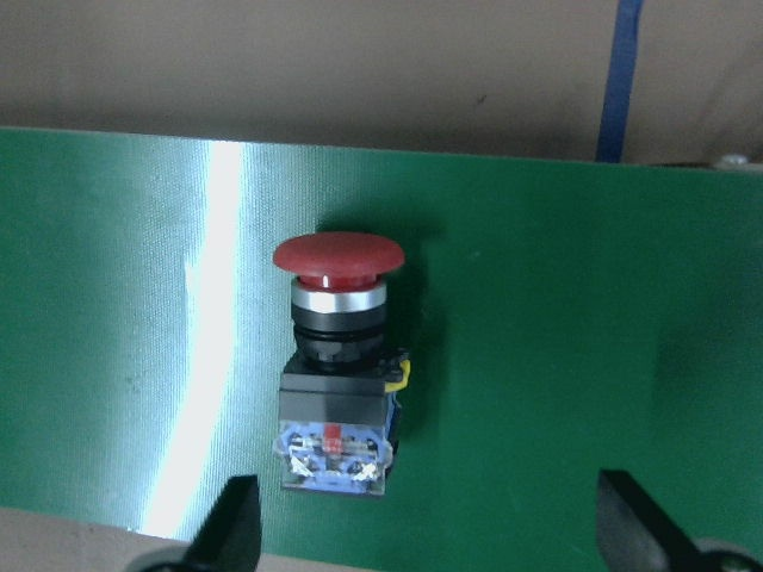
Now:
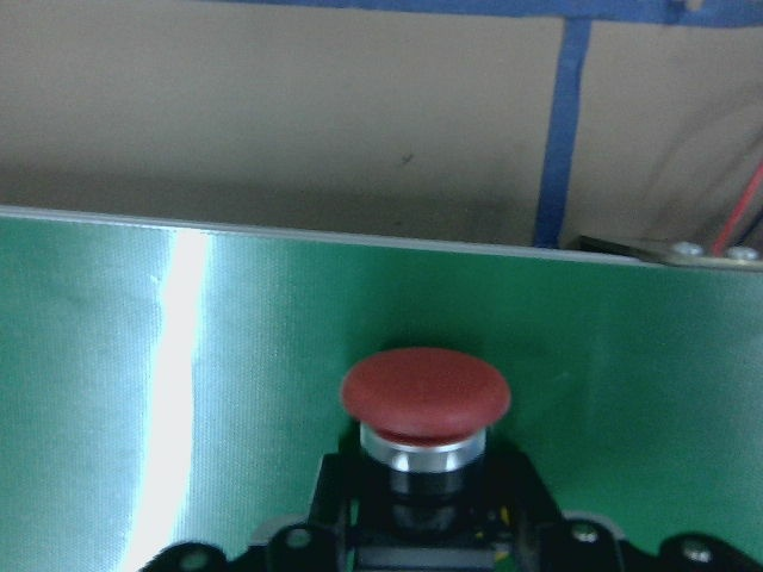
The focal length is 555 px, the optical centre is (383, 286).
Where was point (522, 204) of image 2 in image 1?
[584, 139]
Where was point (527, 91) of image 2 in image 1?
[589, 36]
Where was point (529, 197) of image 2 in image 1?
[590, 132]
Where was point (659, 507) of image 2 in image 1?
[705, 382]
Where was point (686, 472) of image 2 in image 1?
[729, 351]
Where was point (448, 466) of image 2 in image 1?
moved
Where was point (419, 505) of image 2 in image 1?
on the gripper
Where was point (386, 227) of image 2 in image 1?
hidden
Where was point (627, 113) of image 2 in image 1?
[681, 54]
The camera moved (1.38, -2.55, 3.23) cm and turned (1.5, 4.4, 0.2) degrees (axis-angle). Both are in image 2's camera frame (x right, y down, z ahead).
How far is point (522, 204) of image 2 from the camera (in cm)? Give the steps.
In image 1: (584, 139)
Lens distortion: small
With the camera's turn undone = (584, 139) rotated by (-1.5, -4.4, -0.2) degrees = (535, 157)
Disparity in y = 157 − 204 = -47 px
Pixels from centre = 157 − 286 = -129 px
Depth = (focal length × move down − pixels from centre × move ahead) ÷ disparity = (555 × (-2.55) − (-129) × 3.23) ÷ (-47) = (-1415.25 − (-416.67)) ÷ (-47) = -998.58 ÷ (-47) = 21.2 cm
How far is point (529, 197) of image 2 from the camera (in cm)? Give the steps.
In image 1: (590, 132)
Lens distortion: small
With the camera's turn undone = (590, 132) rotated by (-1.5, -4.4, -0.2) degrees = (541, 151)
Disparity in y = 151 − 197 = -46 px
Pixels from centre = 151 − 286 = -135 px
Depth = (focal length × move down − pixels from centre × move ahead) ÷ disparity = (555 × (-2.55) − (-135) × 3.23) ÷ (-46) = (-1415.25 − (-436.05)) ÷ (-46) = -979.2 ÷ (-46) = 21.3 cm
